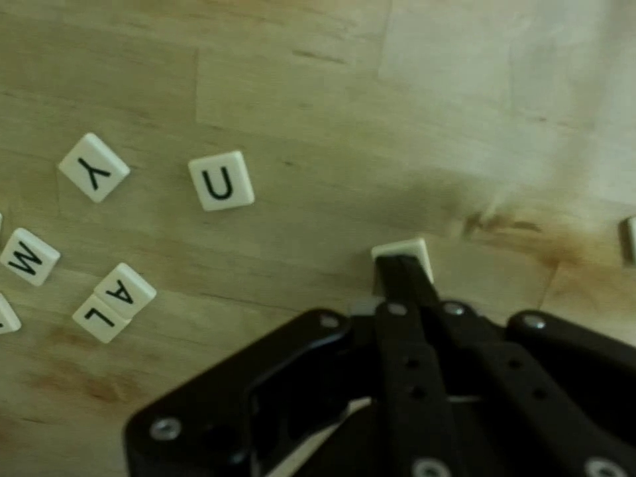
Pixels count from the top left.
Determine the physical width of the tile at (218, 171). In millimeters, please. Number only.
19

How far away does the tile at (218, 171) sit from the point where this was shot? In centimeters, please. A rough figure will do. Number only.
16

